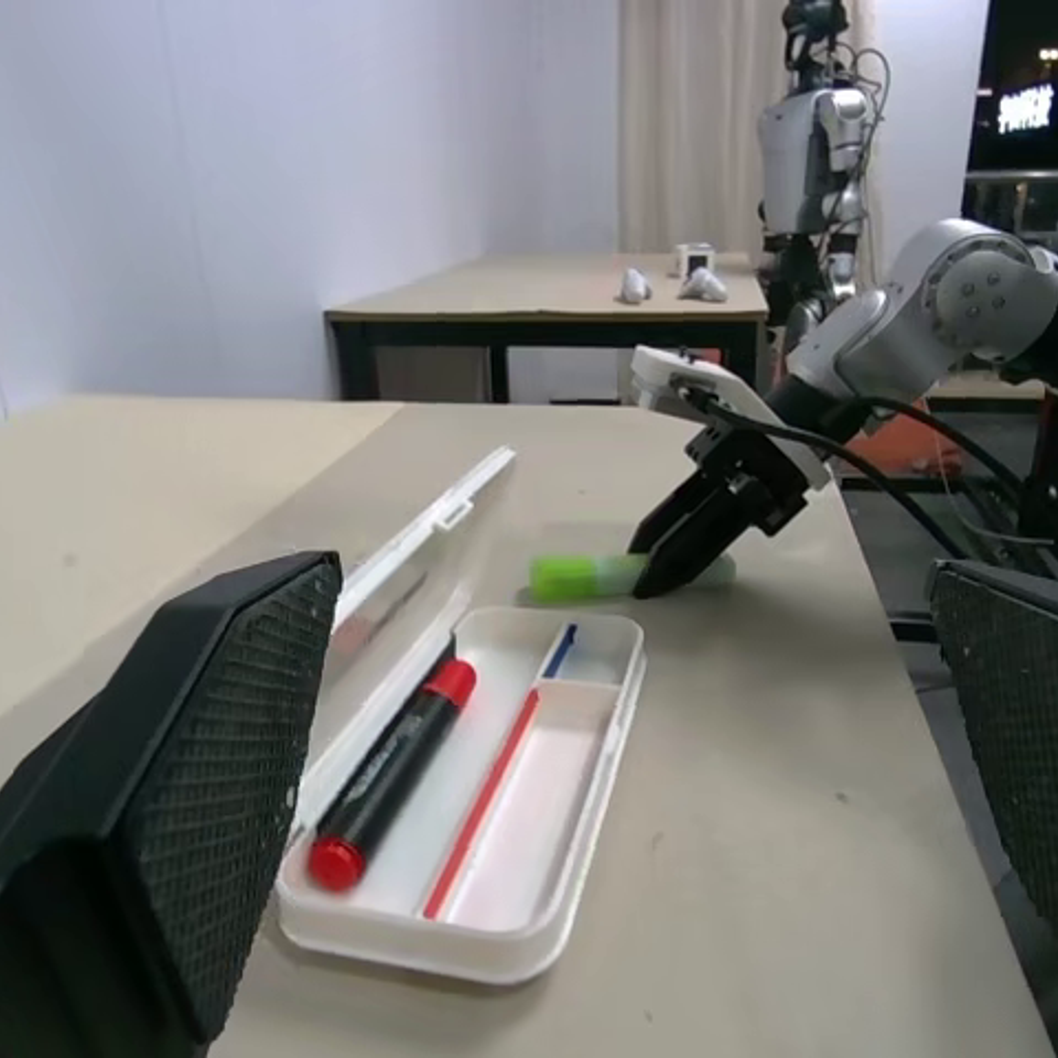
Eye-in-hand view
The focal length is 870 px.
width of the marker near 353,825 in scene ... 1.9 cm
distance from the marker near 353,825 to the case near 468,893 ... 4.2 cm
measured depth of the case ... 25.2 cm
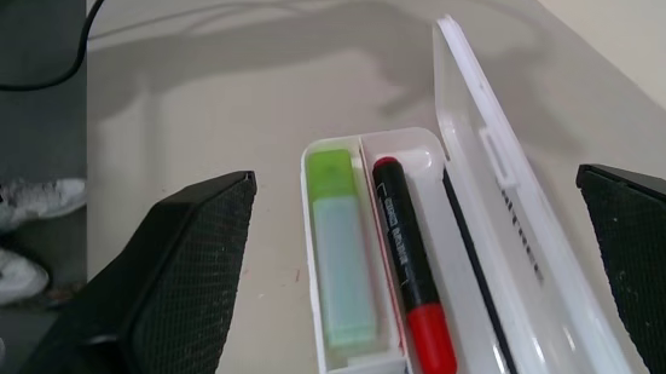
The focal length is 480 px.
width of the pale green marker near 340,243 in scene ... 2.6 cm
distance from the red marker near 426,318 to the pale green marker near 340,243 ... 6.1 cm
measured depth of the red marker near 426,318 ... 21.9 cm
